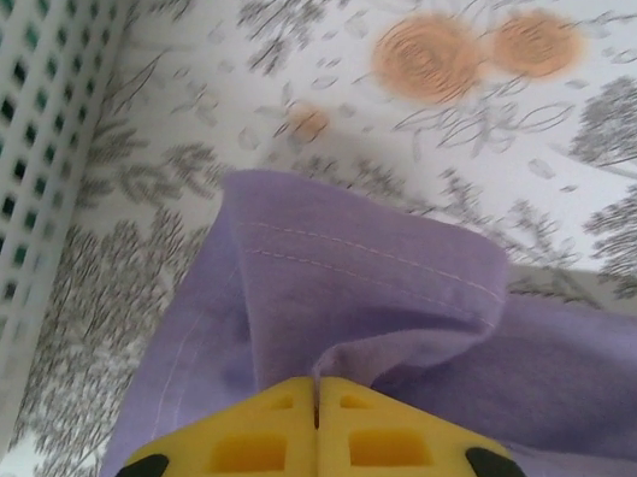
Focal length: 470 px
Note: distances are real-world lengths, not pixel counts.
- range point (30, 290) to point (554, 190): 179 millimeters
- point (432, 72) vs point (532, 301) closest: point (532, 301)
- farther object (point (323, 437) | point (354, 299)): point (354, 299)
- depth reading for point (554, 190): 164 millimeters
- point (30, 290) depth value: 149 millimeters
- point (116, 376) range from camera: 157 millimeters
